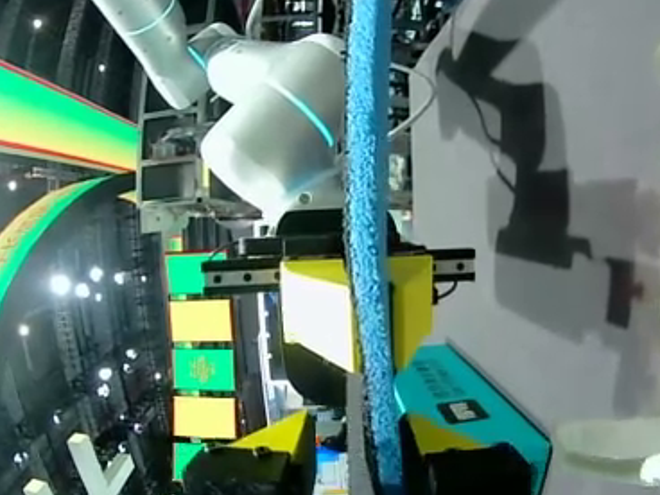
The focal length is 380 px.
Of pixel 411,289 and pixel 138,454, the one nearer the lens is pixel 411,289.
The depth at pixel 167,47 is 0.43 m.
From where the picture was taken, pixel 260,386 is about 6.60 m away.
The picture puts pixel 169,422 at a depth of 6.50 m.
Straight-line distance, pixel 260,386 to pixel 138,454: 2.80 m.
The distance of pixel 169,422 from pixel 241,174 is about 7.76 m.
Checking pixel 241,174 against pixel 338,476, the farther from the camera turns out to be pixel 338,476.
